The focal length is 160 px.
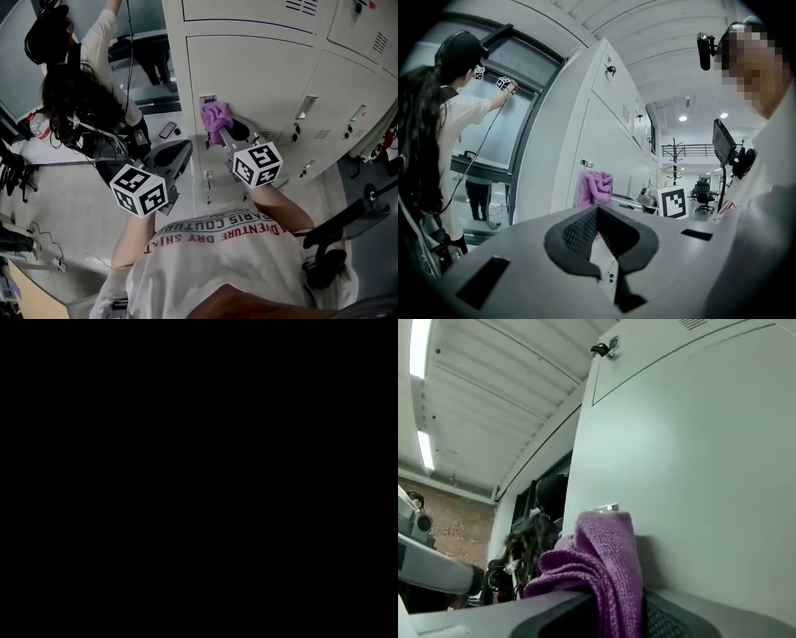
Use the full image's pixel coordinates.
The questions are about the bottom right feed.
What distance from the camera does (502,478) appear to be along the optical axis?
3.75m

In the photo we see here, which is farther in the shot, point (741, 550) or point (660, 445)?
point (660, 445)

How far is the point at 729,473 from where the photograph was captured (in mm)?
80

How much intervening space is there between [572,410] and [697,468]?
77.20 inches

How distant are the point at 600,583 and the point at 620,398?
212 mm

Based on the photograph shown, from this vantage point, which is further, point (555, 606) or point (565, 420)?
point (565, 420)

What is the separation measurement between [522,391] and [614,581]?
233.2 cm

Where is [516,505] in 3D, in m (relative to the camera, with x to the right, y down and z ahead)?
(-1.896, 0.599, 3.686)

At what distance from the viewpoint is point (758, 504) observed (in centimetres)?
6.1

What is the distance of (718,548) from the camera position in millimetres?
69

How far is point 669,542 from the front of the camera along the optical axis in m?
0.09

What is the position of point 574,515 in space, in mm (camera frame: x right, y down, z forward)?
(-25, 41, 178)

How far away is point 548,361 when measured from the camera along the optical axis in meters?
1.58

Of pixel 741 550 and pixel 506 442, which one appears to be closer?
pixel 741 550

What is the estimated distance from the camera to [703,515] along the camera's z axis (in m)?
0.08

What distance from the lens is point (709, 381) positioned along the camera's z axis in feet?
0.38

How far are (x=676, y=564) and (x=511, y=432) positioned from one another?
2.91 meters
